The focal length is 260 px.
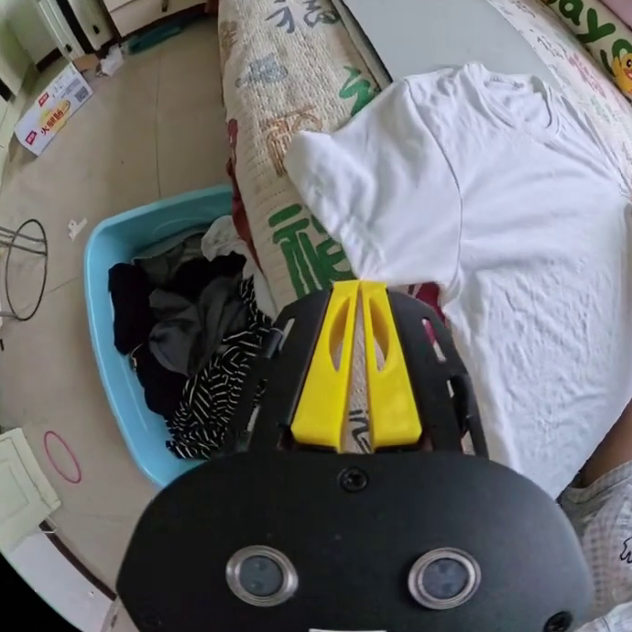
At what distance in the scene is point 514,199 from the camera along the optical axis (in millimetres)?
224

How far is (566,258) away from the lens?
0.756 feet

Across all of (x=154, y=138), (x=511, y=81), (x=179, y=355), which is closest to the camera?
(x=511, y=81)

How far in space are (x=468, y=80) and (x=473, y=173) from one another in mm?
164

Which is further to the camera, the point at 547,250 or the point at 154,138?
the point at 154,138

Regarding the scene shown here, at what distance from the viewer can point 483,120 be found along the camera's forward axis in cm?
21.9

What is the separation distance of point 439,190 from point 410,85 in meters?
0.14

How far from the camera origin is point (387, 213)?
0.737 ft

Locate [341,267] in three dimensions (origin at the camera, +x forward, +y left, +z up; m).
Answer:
(0.236, -0.023, 0.044)

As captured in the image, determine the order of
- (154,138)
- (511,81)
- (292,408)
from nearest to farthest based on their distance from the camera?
(292,408) < (511,81) < (154,138)

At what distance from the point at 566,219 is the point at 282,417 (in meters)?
0.42

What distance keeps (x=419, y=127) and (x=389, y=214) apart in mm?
113

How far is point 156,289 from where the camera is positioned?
19.80 inches

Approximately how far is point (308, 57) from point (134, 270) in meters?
0.55

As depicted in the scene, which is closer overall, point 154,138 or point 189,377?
point 189,377

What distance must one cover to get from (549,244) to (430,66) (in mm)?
295

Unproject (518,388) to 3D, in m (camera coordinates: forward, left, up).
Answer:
(0.233, -0.227, -0.094)

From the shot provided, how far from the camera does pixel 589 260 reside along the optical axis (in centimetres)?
23.2

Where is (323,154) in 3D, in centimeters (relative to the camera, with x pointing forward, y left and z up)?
(22.7, -0.3, 16.1)

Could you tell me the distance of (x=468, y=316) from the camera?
0.761 feet

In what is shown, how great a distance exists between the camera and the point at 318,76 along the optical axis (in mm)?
237

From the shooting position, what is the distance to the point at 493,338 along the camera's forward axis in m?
0.23
